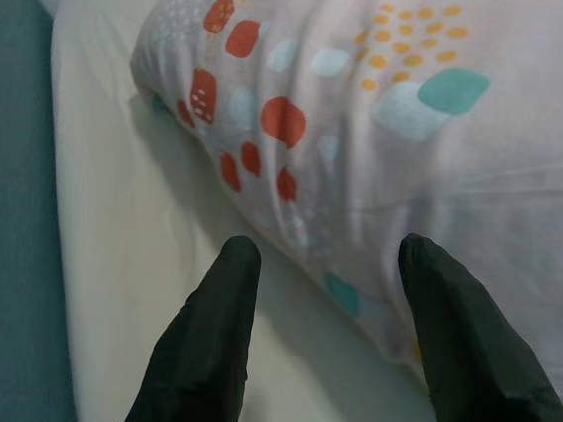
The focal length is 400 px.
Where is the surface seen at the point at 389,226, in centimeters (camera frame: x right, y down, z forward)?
(4.5, 0.6, 16.8)

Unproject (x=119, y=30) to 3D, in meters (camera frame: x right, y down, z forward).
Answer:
(-0.250, -0.278, 0.626)

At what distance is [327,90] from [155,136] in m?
0.302

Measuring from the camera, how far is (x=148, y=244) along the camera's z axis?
37.4 centimetres

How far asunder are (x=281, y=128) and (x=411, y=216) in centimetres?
9.7

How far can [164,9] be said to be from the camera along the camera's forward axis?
333mm

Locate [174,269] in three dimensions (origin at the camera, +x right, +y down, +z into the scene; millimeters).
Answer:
(-92, 50, 350)

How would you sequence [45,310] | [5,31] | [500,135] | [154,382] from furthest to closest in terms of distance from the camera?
[5,31] > [45,310] > [500,135] > [154,382]

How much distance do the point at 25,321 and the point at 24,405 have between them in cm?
6.2

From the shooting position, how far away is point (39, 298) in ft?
1.082

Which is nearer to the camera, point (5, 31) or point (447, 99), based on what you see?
point (447, 99)

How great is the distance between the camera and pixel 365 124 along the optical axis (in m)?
0.179

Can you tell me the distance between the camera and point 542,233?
0.127 m

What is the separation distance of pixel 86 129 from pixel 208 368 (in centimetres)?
51.3

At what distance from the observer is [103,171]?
0.450 m

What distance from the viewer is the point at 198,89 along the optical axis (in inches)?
11.26

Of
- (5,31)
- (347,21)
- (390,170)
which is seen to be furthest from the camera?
(5,31)

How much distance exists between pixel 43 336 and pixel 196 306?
302 mm

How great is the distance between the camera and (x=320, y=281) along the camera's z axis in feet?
0.756

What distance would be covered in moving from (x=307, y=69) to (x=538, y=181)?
13.0 cm

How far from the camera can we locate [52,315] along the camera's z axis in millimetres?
334

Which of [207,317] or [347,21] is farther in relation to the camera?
[347,21]

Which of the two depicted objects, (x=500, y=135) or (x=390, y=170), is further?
(x=390, y=170)
